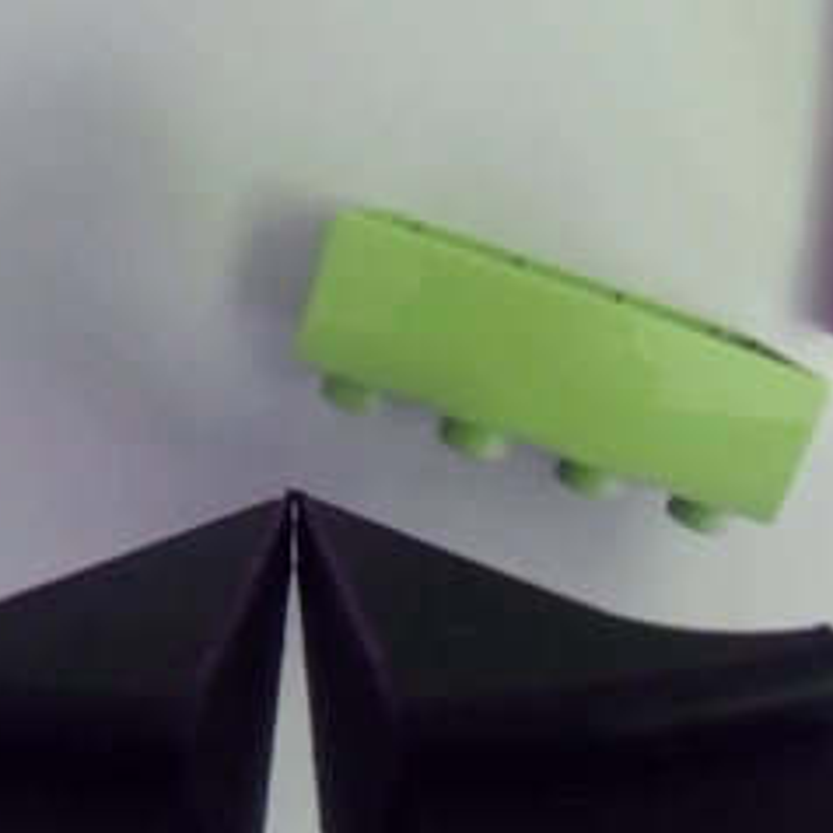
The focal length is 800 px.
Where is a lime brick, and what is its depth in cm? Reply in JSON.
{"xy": [565, 365], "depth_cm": 8.5}
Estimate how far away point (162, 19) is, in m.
0.13
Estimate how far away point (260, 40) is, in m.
0.12
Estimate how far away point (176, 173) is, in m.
0.13
